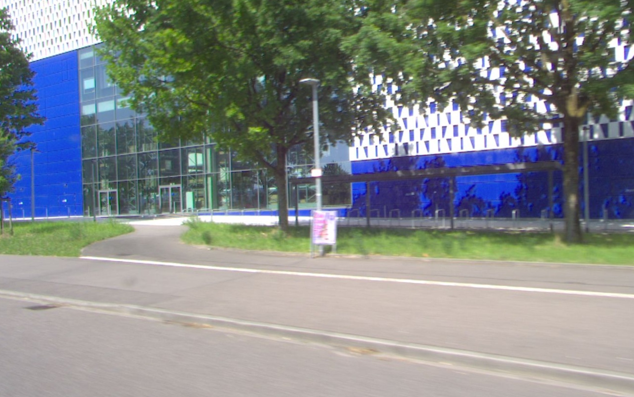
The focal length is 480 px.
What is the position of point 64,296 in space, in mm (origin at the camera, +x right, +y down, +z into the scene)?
(-4530, 1717, 9336)

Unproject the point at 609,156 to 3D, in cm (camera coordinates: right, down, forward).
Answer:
(1546, -213, 2409)

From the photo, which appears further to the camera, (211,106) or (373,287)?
(211,106)

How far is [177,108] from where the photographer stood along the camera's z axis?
19.5 metres

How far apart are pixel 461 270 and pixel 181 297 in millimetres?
5497

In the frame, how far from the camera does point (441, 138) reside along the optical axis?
29.1 m

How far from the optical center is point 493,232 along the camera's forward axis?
19.7 metres

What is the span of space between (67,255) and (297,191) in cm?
1255

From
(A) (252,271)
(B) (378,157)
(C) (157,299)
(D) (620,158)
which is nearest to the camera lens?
(C) (157,299)

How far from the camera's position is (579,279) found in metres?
8.34

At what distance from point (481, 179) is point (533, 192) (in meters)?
3.01

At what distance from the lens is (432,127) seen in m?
29.5

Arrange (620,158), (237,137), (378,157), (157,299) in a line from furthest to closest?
(378,157)
(620,158)
(237,137)
(157,299)

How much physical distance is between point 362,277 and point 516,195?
20.2 m

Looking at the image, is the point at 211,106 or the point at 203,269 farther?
the point at 211,106

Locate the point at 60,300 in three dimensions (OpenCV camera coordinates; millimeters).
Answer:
(-4581, 1777, 9298)

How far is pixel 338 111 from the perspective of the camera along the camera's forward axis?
17348 millimetres

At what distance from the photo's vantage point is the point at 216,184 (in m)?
61.6

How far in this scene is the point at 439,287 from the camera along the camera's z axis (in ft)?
26.6

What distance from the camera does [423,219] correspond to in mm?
29287

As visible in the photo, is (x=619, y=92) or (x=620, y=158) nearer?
(x=619, y=92)

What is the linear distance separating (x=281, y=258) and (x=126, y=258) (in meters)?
4.73

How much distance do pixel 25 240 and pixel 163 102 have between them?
7.60 meters
